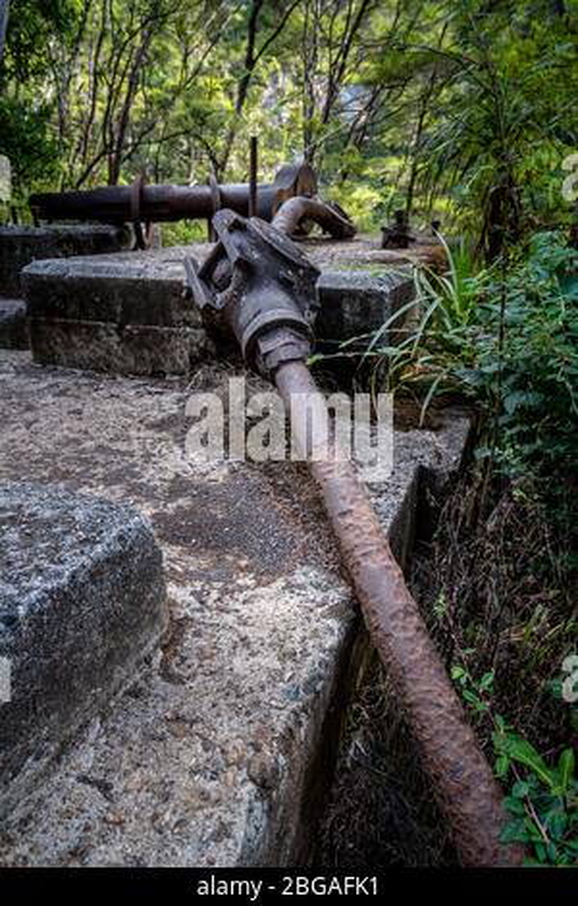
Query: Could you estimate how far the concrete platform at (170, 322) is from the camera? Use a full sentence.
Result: The z-distance from the camera to the concrete platform at (170, 322) is 7.5 ft.
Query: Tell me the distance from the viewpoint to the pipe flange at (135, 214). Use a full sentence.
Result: The pipe flange at (135, 214) sits 10.4 ft from the camera.
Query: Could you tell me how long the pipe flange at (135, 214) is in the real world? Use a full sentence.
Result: The longest measurement of the pipe flange at (135, 214) is around 1.0 ft.
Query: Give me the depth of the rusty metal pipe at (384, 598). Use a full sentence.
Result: Along the camera's viewing axis, the rusty metal pipe at (384, 598) is 4.5 ft out.
